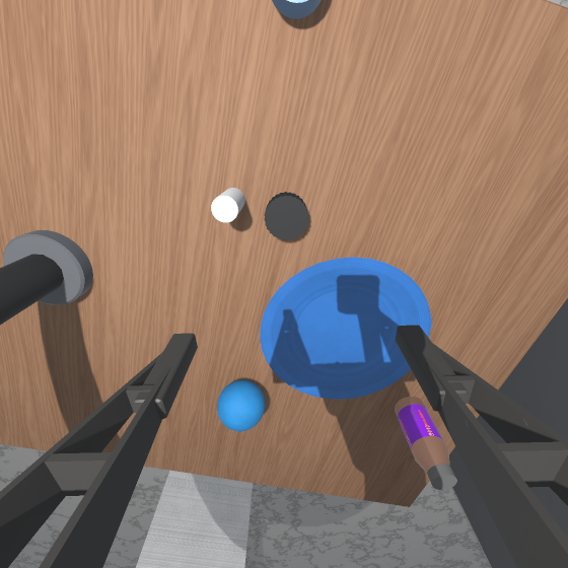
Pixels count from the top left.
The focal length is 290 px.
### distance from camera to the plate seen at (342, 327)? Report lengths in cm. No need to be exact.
39 cm

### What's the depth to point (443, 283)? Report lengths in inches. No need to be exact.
14 in

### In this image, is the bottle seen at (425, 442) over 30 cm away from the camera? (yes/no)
yes

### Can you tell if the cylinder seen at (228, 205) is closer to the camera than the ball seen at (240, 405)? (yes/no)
yes

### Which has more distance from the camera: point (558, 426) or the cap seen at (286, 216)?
point (558, 426)

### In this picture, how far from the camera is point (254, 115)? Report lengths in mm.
289 mm

